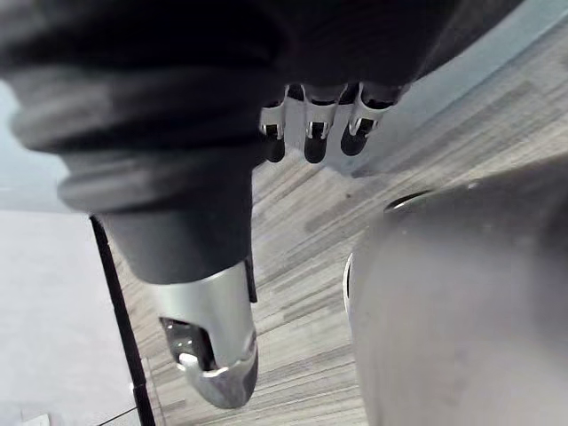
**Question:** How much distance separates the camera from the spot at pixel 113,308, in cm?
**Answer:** The camera is 117.4 cm from the spot at pixel 113,308.

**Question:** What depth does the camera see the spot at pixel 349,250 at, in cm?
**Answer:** 60.0 cm or so.

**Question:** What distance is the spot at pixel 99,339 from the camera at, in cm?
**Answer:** Somewhere near 107.4 cm.

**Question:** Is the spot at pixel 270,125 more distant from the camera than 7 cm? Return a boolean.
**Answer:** True

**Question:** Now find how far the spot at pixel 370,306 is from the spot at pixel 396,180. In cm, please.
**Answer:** 48.3 cm

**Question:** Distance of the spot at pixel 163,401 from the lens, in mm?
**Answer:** Close to 917 mm.

